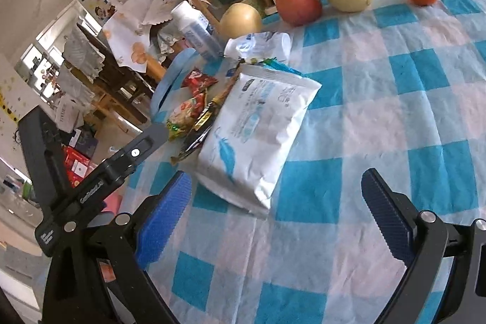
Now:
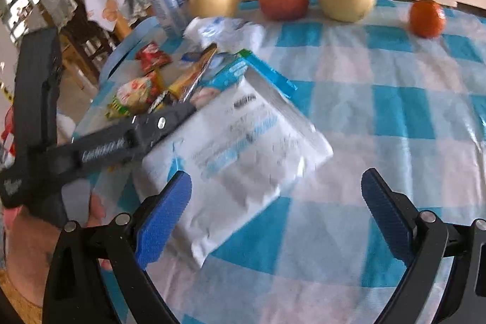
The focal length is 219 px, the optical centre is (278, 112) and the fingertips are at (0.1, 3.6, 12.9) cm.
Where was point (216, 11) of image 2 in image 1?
[245, 30]
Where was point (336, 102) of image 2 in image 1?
[361, 77]
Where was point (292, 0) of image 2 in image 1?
[307, 5]
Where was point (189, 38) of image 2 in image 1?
[229, 57]
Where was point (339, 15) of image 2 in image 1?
[349, 7]
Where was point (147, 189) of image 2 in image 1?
[208, 173]
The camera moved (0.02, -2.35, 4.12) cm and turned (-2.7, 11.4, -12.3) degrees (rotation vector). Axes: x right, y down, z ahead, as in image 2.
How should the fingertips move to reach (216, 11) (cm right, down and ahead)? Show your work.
Match in image 1: (245, 30)
Lens distortion: too large to triangulate
Estimated depth ≈ 28.0 cm
Right of the camera ≈ -8.9 cm
Down from the camera ≈ -14.4 cm
Offset = (right, down, depth) − fingertips = (-8.9, -14.4, 28.0) − (0.1, 3.6, 12.9) = (-9.0, -18.0, 15.1) cm
Is that point where the fingertips would close? no
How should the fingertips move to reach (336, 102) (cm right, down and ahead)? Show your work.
Match in image 1: (361, 77)
Lens distortion: small
Corrected for the turn = (361, 77) rotated by (2.7, -11.4, 12.3) degrees = (321, 82)
Shift in y = 82 − 102 = -20 px
Pixels from centre = 82 − 112 = -30 px
Depth = (focal length × move down − pixels from centre × move ahead) ÷ shift = (219 × (-2.35) − (-30) × 4.12) ÷ (-20) = (-514.65 − (-123.6)) ÷ (-20) = -391.05 ÷ (-20) = 19.6 cm
Right of the camera = (x − centre x) × depth ÷ focal length = (336 − 278) × 19.6 ÷ 219 = 5.2 cm
Down from the camera = (y − centre y) × depth ÷ focal length = (102 − 112) × 19.6 ÷ 219 = -0.9 cm
Offset = (right, down, depth) − fingertips = (5.2, -0.9, 19.6) − (0.1, 3.6, 12.9) = (5.1, -4.5, 6.7) cm
Is that point where the fingertips would close? no
